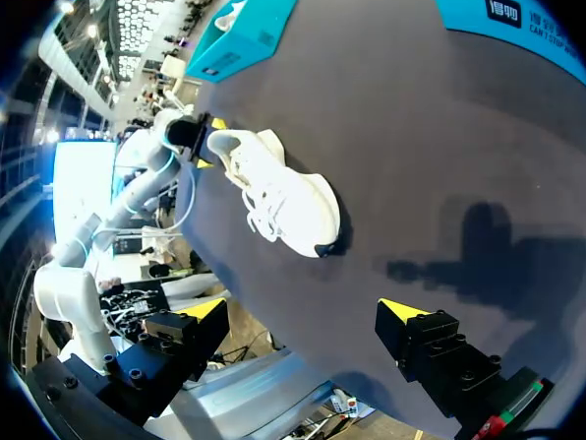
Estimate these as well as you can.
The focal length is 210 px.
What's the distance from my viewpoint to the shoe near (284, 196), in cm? It's roughly 27.0 cm from the lens.
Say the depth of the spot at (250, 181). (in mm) 305 mm.
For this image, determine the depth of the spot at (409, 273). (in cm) It's 22.4 cm away.
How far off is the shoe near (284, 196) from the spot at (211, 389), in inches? ~24.7 in
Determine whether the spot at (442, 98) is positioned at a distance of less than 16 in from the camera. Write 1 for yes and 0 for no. 1
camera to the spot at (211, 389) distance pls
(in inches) That's 17.4 in.
